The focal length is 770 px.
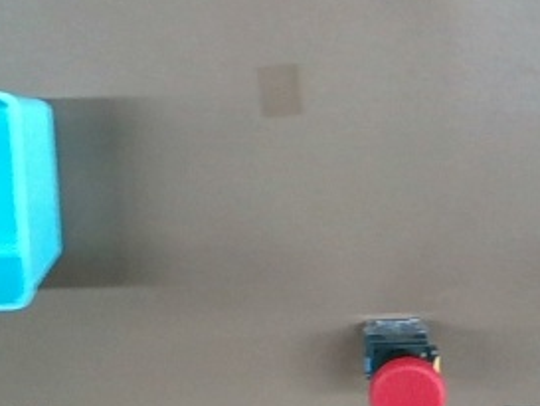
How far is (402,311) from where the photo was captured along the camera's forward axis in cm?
45.9

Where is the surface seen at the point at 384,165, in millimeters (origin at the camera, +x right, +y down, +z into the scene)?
(67, -22, 443)

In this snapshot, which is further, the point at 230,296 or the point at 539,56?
the point at 230,296

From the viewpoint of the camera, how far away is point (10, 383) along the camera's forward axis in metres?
0.48

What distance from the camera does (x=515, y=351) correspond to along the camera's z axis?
46.1cm

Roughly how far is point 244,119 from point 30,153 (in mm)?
117

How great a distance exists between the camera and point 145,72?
44.0cm

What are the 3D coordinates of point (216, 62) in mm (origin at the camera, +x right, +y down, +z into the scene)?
(-30, -81, 437)

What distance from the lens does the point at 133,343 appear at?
0.47 metres

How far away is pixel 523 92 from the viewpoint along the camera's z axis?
1.413 ft

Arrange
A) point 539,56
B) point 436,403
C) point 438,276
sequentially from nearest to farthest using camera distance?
point 436,403
point 539,56
point 438,276

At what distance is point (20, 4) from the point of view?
17.18 inches

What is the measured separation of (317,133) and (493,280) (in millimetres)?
137

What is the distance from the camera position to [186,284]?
0.46 m

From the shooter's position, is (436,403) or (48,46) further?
(48,46)

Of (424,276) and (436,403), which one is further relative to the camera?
(424,276)

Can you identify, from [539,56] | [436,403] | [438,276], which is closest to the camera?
[436,403]

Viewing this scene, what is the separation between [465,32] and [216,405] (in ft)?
0.87

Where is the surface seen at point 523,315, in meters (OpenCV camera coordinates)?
(0.152, 0.067, 0.456)

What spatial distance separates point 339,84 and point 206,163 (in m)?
0.09

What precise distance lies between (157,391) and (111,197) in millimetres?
120

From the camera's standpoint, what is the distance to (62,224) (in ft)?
1.51

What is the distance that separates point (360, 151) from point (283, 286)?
9.2 centimetres
